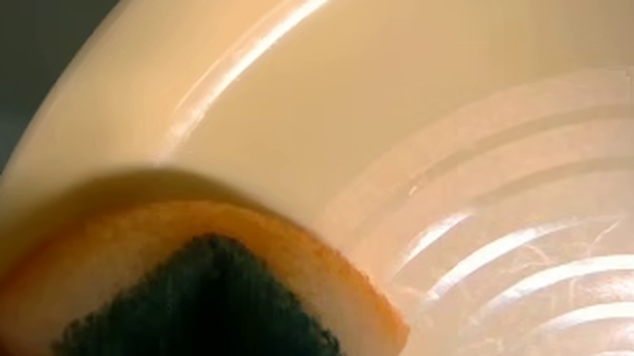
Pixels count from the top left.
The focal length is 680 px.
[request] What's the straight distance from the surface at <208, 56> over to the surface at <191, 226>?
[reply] 2.0 cm.
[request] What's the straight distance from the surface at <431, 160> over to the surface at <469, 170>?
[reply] 0.6 cm.
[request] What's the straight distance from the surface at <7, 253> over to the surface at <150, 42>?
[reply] 3.1 cm.
